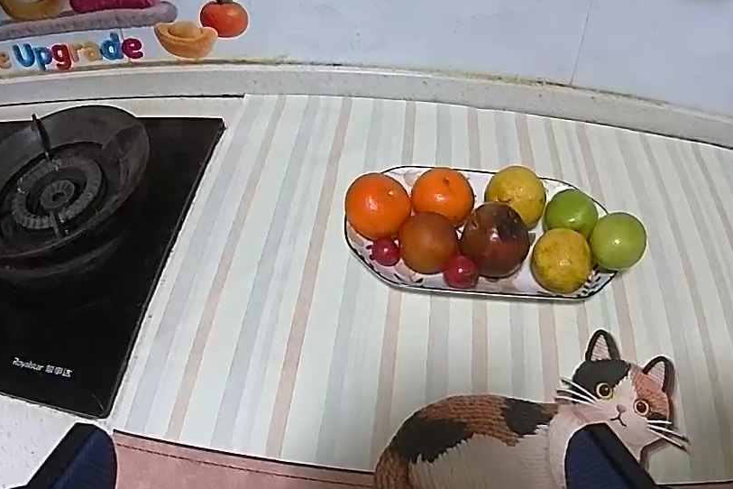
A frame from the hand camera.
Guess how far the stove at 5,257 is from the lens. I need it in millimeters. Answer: Approximately 485 mm.
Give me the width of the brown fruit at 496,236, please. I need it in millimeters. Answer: Maybe 56 mm.
